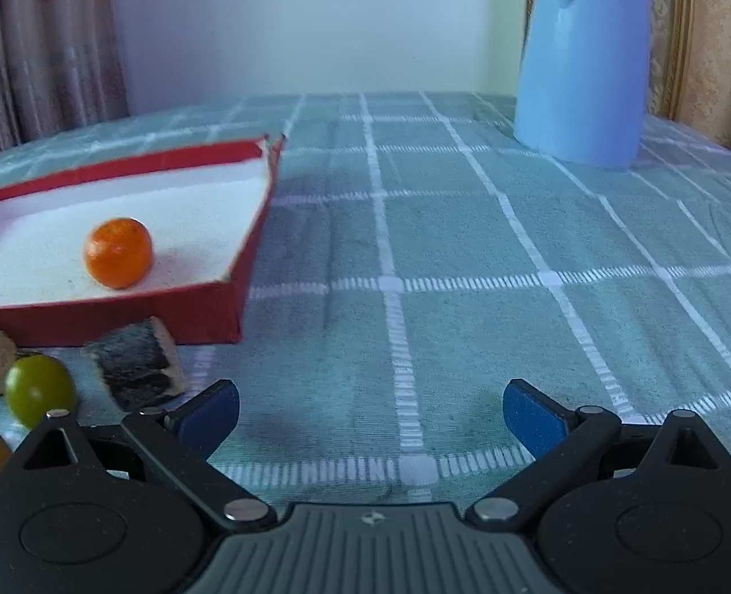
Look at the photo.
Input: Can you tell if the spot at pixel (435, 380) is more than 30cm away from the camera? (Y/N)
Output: N
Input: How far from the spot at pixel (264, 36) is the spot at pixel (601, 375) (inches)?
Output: Approximately 45.7in.
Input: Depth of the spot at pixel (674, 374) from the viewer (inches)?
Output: It's roughly 6.4in from the lens.
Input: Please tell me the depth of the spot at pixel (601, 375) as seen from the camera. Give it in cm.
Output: Looks like 16.8cm.
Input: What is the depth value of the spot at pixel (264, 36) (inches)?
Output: That's 38.5in.
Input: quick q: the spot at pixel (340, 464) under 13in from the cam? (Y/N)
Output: Y
